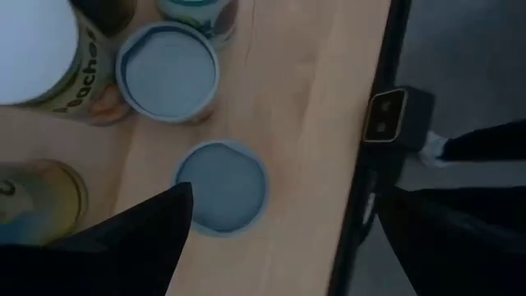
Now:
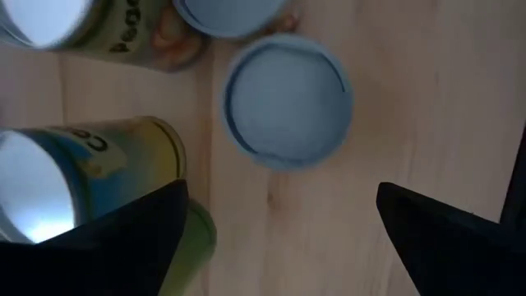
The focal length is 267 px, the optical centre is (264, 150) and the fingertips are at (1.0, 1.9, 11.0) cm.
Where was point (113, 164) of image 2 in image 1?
[20, 208]
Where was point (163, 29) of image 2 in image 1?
[102, 100]
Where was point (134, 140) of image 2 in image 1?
[42, 184]
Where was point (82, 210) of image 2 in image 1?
out of view
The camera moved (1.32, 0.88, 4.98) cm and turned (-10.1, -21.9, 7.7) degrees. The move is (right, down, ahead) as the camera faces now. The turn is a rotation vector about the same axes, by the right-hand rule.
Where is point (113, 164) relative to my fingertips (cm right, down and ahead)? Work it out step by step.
Same point in image 1: (20, 208)
Lens distortion: small
With the camera's turn undone = (20, 208) rotated by (10.1, 21.9, -7.7) degrees = (172, 172)
Shift in x = 172 - 113 = 59 px
Pixels from centre = 172 - 264 = -92 px
Depth = (focal length × move right - pixels from centre × move ahead) / shift = (267 × 1.32 - (-92) × 4.98) / 59 = (352.44 - (-458.16)) / 59 = 810.6 / 59 = 13.7 cm
Right of the camera = (x - centre x) × depth / focal length = (113 - 264) × 13.7 / 267 = -7.7 cm
Down from the camera = (y - centre y) × depth / focal length = (164 - 150) × 13.7 / 267 = 0.7 cm
From the fingertips = (right, down, depth) - fingertips = (-7.7, 0.7, 13.7) - (1.0, 1.9, 11.0) = (-8.7, -1.2, 2.7) cm
If I closed now, would that point be between the fingertips? no
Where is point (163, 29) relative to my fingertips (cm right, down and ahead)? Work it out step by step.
Same point in image 1: (102, 100)
Lens distortion: small
With the camera's turn undone = (102, 100) rotated by (10.1, 21.9, -7.7) degrees = (209, 74)
Shift in x = 209 - 163 = 46 px
Pixels from centre = 209 - 264 = -55 px
Depth = (focal length × move right - pixels from centre × move ahead) / shift = (267 × 1.32 - (-55) × 4.98) / 46 = (352.44 - (-273.9)) / 46 = 626.34 / 46 = 13.6 cm
Right of the camera = (x - centre x) × depth / focal length = (163 - 264) × 13.6 / 267 = -5.1 cm
Down from the camera = (y - centre y) × depth / focal length = (29 - 150) × 13.6 / 267 = -6.2 cm
From the fingertips = (right, down, depth) - fingertips = (-5.1, -6.2, 13.6) - (1.0, 1.9, 11.0) = (-6.1, -8.1, 2.6) cm
If I closed now, would that point be between the fingertips? no
